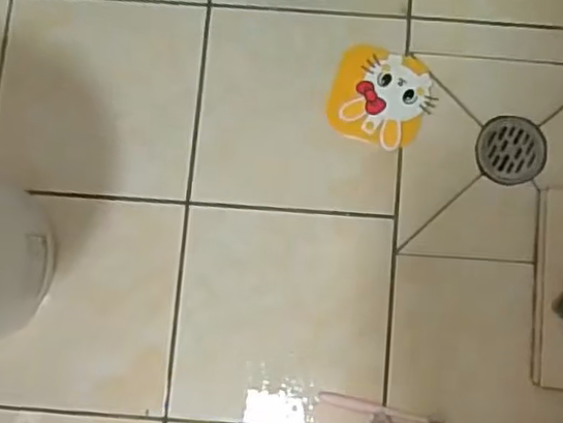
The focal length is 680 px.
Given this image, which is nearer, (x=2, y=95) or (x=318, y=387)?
(x=318, y=387)

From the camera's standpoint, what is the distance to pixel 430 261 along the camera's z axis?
991mm

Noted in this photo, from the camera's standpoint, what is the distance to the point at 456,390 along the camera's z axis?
0.97 metres

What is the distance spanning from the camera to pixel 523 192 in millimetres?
981

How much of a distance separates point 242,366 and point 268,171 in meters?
0.29

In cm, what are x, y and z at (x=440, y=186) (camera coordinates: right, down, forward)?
(23.9, -3.7, 99.9)

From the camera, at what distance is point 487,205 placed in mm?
988

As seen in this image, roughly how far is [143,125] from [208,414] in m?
0.44

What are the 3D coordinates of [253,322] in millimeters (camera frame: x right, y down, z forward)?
(-38, 161, 1013)

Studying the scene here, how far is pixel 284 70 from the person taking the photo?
41.02 inches

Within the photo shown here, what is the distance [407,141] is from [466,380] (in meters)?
0.36

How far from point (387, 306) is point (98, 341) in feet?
1.38

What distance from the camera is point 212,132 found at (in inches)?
41.57

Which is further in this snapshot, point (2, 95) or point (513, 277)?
point (2, 95)

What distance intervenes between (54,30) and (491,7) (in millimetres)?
680

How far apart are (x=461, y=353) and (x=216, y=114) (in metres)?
0.51

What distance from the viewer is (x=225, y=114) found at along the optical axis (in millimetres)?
1054

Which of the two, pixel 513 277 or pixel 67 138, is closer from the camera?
pixel 513 277

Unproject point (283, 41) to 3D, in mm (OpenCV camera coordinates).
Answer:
(4, -261, 1041)

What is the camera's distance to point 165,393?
1015 millimetres

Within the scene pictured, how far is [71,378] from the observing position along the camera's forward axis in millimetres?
1043
